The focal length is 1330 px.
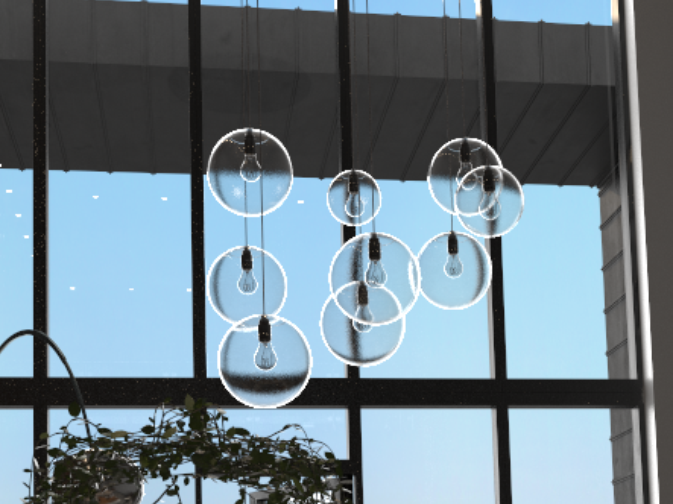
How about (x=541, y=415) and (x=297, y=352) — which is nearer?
(x=297, y=352)

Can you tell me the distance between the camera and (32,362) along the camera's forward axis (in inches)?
294

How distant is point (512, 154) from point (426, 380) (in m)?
1.52

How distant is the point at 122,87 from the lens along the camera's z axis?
315 inches

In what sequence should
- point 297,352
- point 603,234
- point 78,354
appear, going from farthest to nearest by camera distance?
point 603,234 > point 78,354 > point 297,352

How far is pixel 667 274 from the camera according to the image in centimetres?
775

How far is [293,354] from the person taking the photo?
3350 millimetres

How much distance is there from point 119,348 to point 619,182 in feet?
10.3

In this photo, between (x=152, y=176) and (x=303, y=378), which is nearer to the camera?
(x=303, y=378)

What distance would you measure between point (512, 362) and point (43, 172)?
284 centimetres

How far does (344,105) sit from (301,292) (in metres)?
1.12

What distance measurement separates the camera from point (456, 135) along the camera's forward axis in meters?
8.14

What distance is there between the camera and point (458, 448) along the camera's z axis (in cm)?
758

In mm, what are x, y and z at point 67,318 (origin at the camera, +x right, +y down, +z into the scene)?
(-1489, 376, 7565)

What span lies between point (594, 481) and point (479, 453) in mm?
709

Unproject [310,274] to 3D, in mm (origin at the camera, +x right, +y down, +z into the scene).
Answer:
(-146, 132, 7795)

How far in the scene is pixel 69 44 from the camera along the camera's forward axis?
8.03 metres

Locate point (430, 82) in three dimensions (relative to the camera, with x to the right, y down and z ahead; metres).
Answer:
(0.57, -0.99, 8.23)

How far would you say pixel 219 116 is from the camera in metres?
8.01

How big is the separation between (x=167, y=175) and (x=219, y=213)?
359 mm

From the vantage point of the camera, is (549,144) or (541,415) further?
(549,144)

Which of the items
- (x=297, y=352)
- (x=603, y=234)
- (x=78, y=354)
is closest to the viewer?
(x=297, y=352)

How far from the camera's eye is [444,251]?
4057 mm
